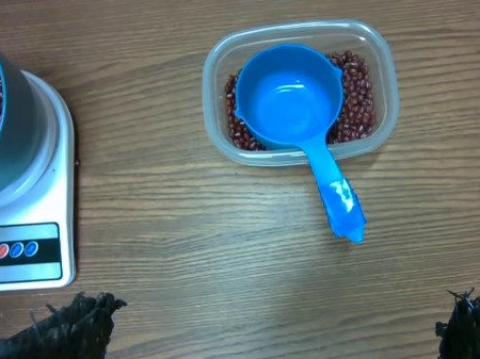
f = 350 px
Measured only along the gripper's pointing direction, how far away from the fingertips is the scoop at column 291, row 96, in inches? 10.4 inches.
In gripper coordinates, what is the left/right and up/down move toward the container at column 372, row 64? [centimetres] Right: 7.8 centimetres, up: 4.5 centimetres.
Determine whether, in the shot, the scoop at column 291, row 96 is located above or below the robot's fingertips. Above.
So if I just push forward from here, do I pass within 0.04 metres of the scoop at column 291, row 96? Yes.
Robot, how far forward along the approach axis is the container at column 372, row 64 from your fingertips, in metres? 0.253 metres.
